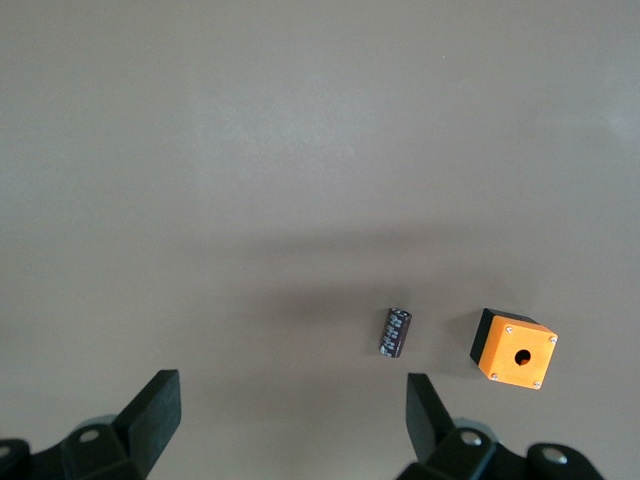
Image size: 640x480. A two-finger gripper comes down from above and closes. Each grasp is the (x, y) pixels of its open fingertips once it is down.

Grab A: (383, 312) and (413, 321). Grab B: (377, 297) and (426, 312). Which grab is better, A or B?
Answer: A

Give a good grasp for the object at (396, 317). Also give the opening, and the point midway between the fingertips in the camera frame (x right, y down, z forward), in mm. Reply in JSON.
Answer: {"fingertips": [[377, 326], [410, 334]], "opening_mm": 48, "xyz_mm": [100, 125, 542]}

